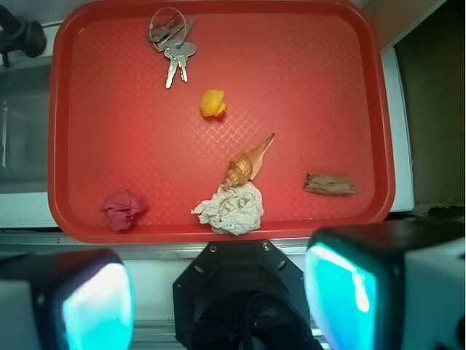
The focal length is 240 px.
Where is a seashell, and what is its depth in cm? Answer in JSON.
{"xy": [248, 165], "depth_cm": 26.5}
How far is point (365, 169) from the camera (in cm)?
28.7
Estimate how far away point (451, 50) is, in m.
0.217
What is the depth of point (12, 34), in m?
0.269
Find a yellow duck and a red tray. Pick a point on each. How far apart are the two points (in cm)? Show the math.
Yellow duck: at (212, 103), depth: about 26.8 cm
Red tray: at (65, 146), depth: about 27.6 cm
Gap in the image plane: about 18.1 cm
Depth gap = 27.6 - 26.8 = 0.8 cm
Straight-line distance = sqrt(gap in the image plane^2 + depth gap^2) = sqrt(18.1^2 + 0.8^2) = 18.1 cm
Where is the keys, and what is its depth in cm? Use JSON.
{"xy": [174, 50], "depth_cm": 28.6}
